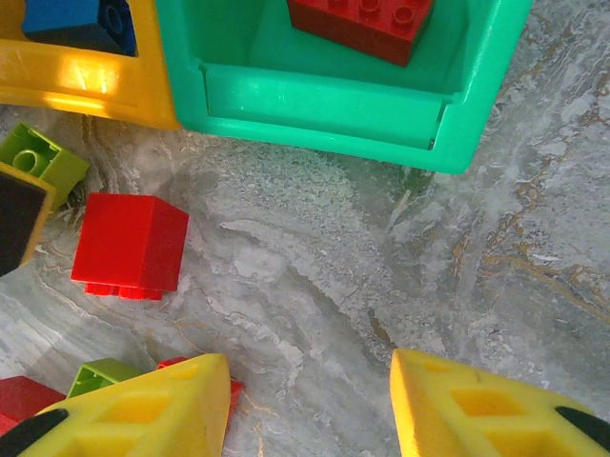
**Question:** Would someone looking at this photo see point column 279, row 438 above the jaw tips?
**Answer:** No.

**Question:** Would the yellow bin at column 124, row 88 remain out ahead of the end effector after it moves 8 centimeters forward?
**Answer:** Yes.

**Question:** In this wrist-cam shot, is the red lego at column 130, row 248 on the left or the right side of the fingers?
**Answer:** That's left.

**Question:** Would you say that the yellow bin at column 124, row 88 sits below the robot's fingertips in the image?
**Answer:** No.

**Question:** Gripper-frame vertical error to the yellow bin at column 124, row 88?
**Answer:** Shift 5.9 centimeters up to line up.

